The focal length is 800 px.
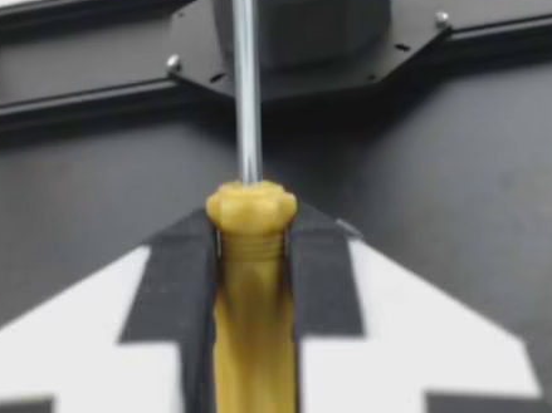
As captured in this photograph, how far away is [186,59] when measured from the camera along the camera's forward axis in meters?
0.58

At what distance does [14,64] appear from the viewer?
2.226 feet

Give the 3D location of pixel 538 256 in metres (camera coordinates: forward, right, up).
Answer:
(0.419, 0.135, -0.026)

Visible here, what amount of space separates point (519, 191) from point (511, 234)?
1.45 inches

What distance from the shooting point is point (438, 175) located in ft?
1.58

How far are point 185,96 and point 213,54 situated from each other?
36mm

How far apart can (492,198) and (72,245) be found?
0.25 meters

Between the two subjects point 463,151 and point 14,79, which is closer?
point 463,151

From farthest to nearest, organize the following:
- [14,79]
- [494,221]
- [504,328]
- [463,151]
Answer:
[14,79], [463,151], [494,221], [504,328]

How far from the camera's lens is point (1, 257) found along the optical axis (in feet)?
1.57

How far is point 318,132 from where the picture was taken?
53.5cm

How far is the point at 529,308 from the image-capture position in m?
0.39

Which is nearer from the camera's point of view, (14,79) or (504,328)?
(504,328)

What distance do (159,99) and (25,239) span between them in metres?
0.15

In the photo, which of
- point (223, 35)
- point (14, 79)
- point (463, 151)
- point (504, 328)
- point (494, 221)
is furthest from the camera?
point (14, 79)

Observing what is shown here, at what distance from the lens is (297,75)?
0.54 m

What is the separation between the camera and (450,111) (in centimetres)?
53.3

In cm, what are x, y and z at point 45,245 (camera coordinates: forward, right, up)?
(48.2, -14.0, -2.4)

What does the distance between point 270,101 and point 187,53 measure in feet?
0.29

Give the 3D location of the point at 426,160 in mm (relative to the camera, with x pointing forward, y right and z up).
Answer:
(496, 92, 28)

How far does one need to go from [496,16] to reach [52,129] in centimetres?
34.5

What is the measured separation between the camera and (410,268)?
1.390 ft

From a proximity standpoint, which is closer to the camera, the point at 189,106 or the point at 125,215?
the point at 125,215
